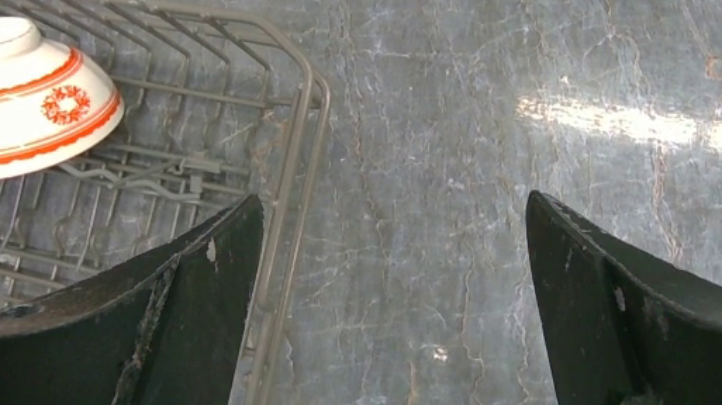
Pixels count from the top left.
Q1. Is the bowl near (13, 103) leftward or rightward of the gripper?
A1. left

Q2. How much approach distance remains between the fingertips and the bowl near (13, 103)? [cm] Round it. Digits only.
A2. 12

